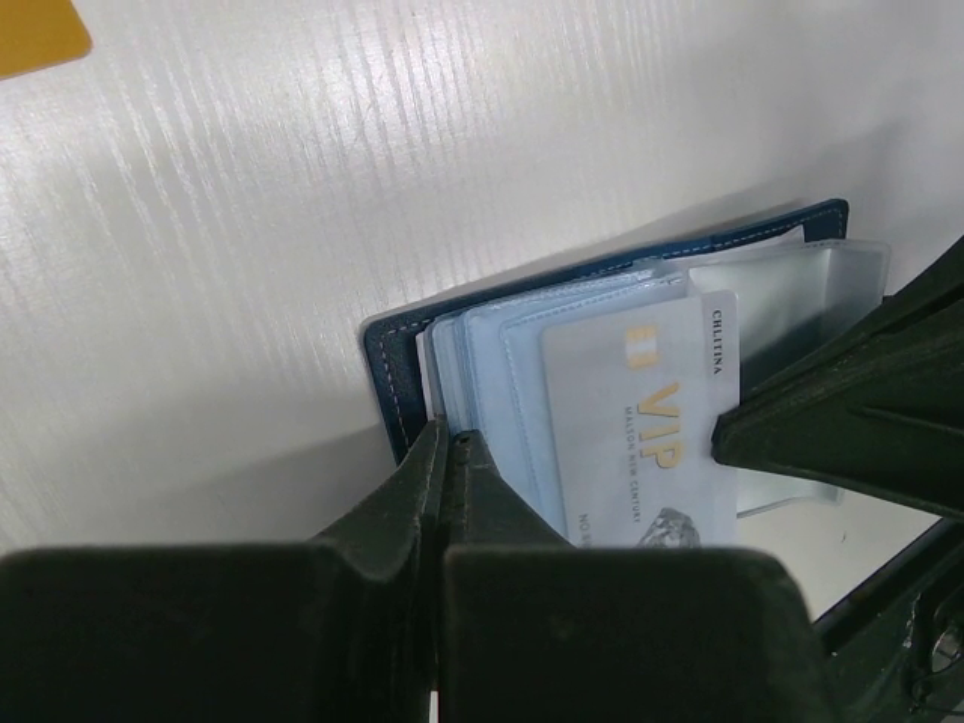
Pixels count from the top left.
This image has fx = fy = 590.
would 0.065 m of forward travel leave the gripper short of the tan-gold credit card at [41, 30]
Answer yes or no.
no
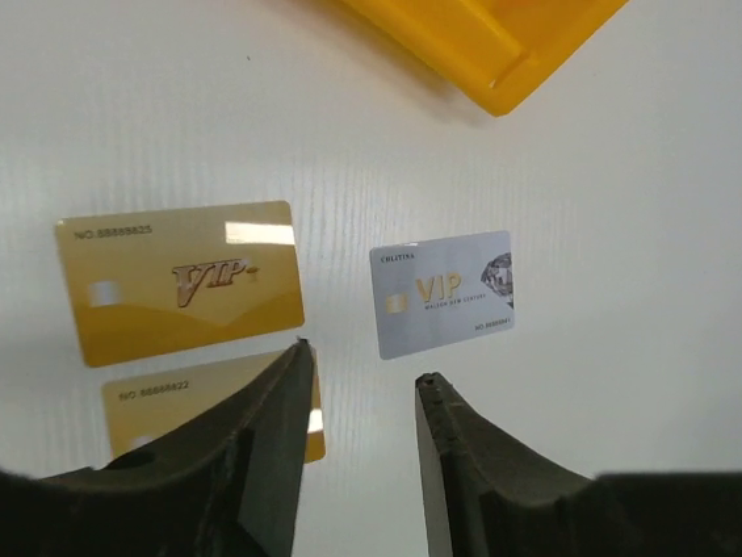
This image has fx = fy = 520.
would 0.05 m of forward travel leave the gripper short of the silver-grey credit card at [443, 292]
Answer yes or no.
yes
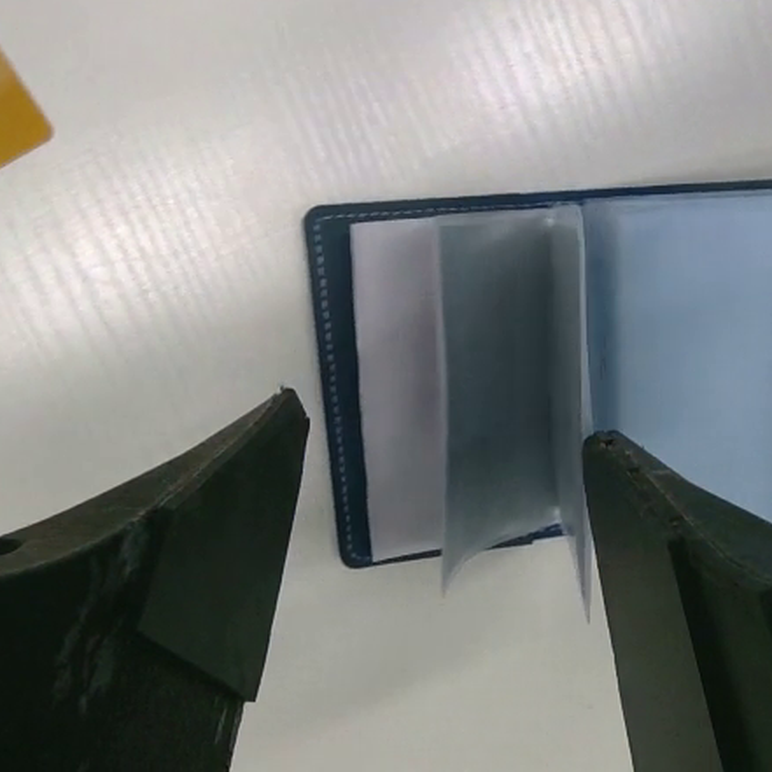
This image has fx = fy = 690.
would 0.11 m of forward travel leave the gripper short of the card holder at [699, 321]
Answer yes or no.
no
